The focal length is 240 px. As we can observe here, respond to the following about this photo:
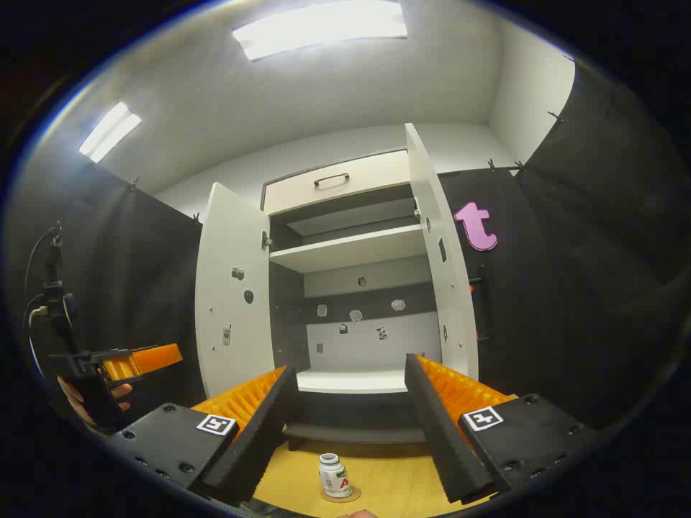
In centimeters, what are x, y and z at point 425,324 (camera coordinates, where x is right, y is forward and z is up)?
(30.9, 81.6, -28.3)

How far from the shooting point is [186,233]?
1.030 metres

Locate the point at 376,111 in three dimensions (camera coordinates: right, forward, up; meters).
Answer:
(0.299, 1.820, 1.652)

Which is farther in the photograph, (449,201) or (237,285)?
(449,201)

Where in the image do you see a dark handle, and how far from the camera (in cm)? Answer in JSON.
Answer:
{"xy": [330, 180], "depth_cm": 72.9}

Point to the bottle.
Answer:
[334,476]

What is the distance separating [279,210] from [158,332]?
0.736m

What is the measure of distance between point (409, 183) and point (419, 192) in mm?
167

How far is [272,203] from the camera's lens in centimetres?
76.1

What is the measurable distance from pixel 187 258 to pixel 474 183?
1.616 m

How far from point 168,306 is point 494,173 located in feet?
6.072

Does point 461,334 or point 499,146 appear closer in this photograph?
point 461,334

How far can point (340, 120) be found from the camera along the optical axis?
76.92 inches

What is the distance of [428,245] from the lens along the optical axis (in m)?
0.559

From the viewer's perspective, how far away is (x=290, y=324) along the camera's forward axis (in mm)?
817

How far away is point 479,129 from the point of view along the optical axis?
5.815ft

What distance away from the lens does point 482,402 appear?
0.071 metres

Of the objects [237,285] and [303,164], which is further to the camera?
[303,164]

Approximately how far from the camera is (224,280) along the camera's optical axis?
49.2 cm
